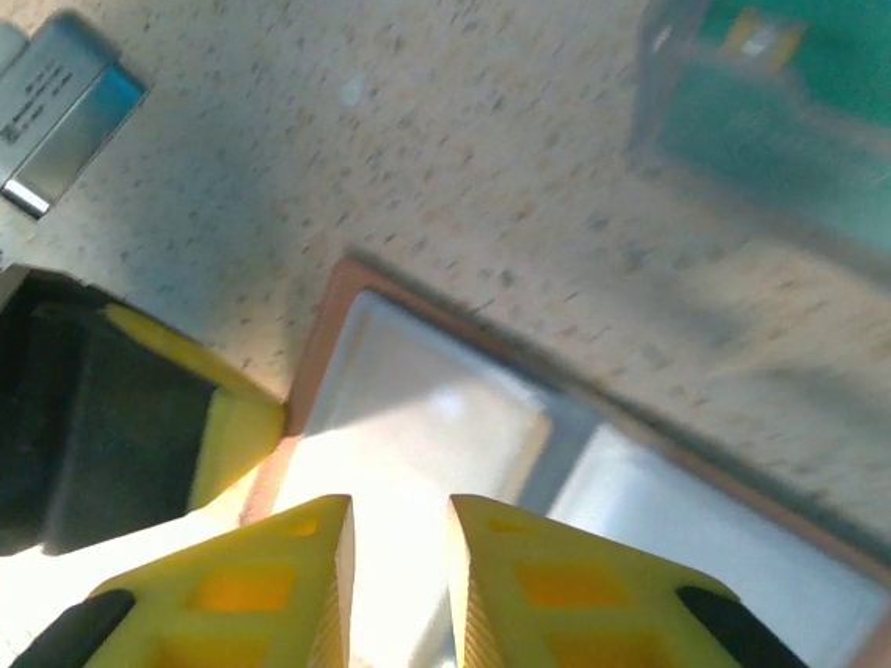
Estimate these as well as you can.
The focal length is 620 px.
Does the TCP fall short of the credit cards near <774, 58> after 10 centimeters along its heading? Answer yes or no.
no
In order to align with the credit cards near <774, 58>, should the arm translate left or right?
right
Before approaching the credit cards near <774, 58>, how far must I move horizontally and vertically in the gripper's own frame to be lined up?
right by 6.4 centimeters / up by 6.3 centimeters
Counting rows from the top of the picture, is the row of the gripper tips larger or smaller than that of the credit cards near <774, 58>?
larger
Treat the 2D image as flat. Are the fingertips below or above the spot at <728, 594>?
above
